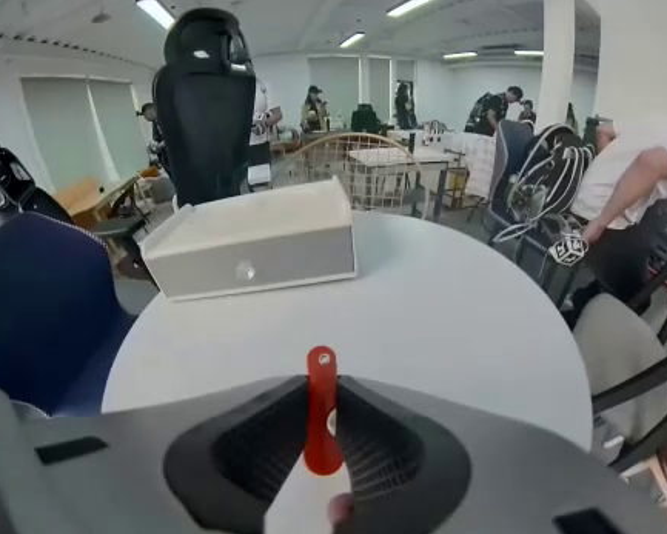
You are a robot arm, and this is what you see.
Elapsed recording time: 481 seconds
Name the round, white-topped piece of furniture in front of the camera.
a table

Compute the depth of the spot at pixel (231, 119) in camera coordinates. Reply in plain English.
Looks like 620 millimeters.

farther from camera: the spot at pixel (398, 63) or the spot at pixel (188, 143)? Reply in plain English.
The more distant is the spot at pixel (398, 63).

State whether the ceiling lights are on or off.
on

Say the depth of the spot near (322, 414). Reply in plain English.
It's roughly 98 millimeters from the lens.

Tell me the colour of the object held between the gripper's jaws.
The object between the jaws is red.

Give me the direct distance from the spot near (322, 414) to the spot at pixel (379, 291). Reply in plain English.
Around 169 millimeters.

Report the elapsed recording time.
481 seconds

